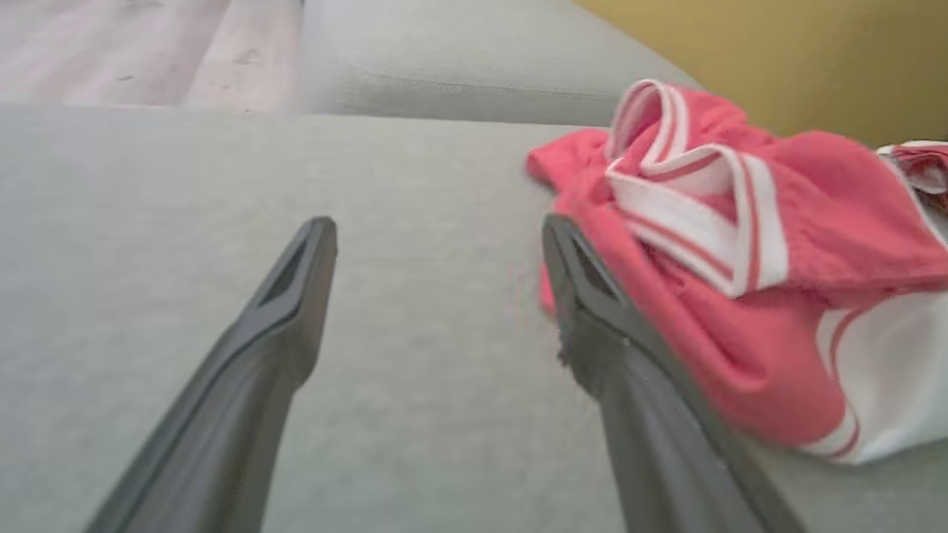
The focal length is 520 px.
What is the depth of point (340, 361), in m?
0.181
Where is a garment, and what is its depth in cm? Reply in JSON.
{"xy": [774, 251], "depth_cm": 17.2}
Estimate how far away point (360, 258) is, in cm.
22.8
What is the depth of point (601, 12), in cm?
111.3
